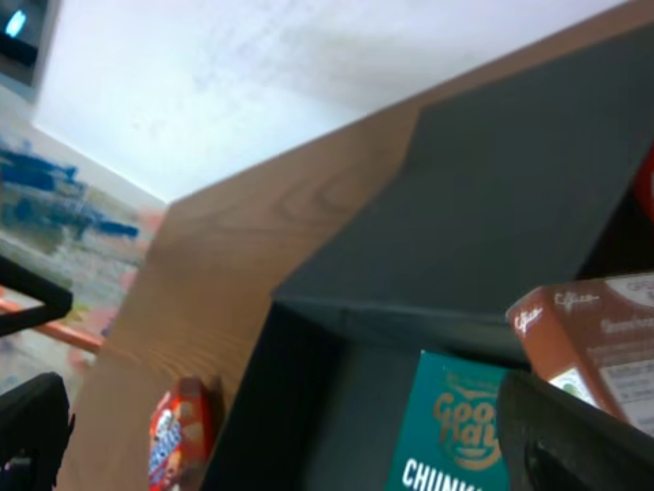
Input: Left/right offset of the brown biscuit-stick box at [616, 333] with respect to the end effector?
A. left 4 inches
B. right 4 inches
Output: B.
Input: Does the TCP fall short of the brown biscuit-stick box after 0.9 inches along its heading?
A. No
B. Yes
Output: B.
